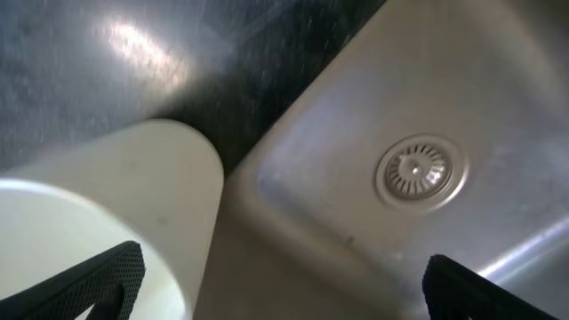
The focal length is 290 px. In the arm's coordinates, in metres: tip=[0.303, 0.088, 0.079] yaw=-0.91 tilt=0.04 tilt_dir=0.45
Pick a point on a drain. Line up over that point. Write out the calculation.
Drain: at (420, 172)
Spot straight below the gripper: (285, 164)
Error right in the image ≈ 0.079 m
Error up in the image ≈ -0.004 m
Image right, in the arm's axes = (cos(yaw), sin(yaw)) = (cos(-0.91), sin(-0.91)) = (0.614, -0.790)
Image up, in the arm's axes = (-sin(yaw), cos(yaw)) = (0.790, 0.614)
Move = error right × image right + error up × image up = 0.079 × (0.614, -0.790) + (-0.004) × (0.790, 0.614) = (0.045, -0.065) m
New position = tip + move = (0.303, 0.088) + (0.045, -0.065) = (0.348, 0.023) m
Distance to move = √(0.045² + (-0.065)²) = 0.079 m
Lined up already (within 0.02 m)? 0.079 ≥ 0.02, so no
